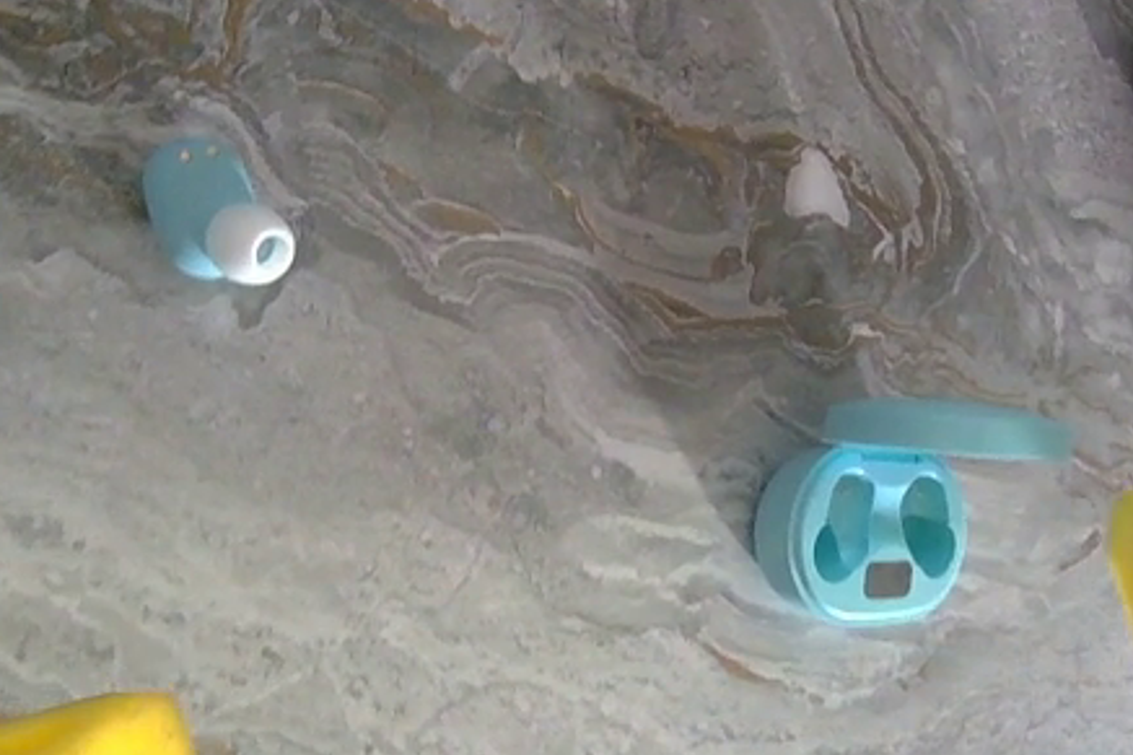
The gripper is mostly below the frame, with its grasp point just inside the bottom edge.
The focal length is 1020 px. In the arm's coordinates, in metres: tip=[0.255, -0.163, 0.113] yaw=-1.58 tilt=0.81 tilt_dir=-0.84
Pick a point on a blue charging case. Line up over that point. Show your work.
Blue charging case: pixel (859, 530)
Going straight down, the gripper lands at: (330, 594)
Gap right in the picture ≈ 0.113 m
Gap up in the picture ≈ 0.005 m
Picture right, in the arm's axes = (cos(yaw), sin(yaw)) = (cos(-1.58), sin(-1.58)) = (-0.009, -1.000)
Picture up, in the arm's axes = (-sin(yaw), cos(yaw)) = (1.000, -0.009)
Move = gap right · picture right + gap up · picture up = 0.113 · (-0.009, -1.000) + 0.005 · (1.000, -0.009) = (0.004, -0.113) m
Target = tip + move = (0.255, -0.163) + (0.004, -0.113) = (0.259, -0.276) m
Distance to move = √(0.004² + (-0.113)²) = 0.113 m
Lined up before the move (within 0.02 m)? 0.113 ≥ 0.02, so no
